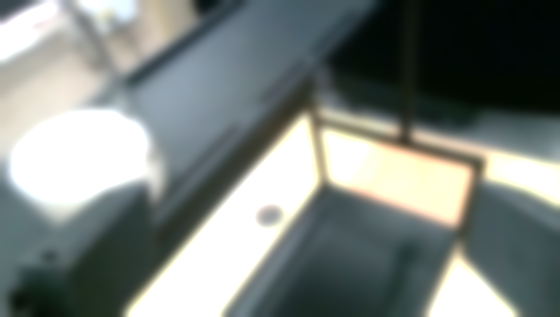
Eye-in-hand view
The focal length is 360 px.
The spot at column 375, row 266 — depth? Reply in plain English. Estimated at 41.7 centimetres.
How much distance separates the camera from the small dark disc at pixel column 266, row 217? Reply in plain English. Its depth is about 50.8 centimetres.
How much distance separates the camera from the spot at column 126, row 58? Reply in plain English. 176.2 centimetres from the camera.
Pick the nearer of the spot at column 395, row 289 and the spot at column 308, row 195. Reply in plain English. The spot at column 395, row 289, by the look of it.
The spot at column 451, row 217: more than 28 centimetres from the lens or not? yep
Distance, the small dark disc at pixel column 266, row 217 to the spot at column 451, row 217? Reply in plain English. I get 24.0 centimetres.
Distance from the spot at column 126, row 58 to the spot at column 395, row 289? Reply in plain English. I'd say 175.0 centimetres.
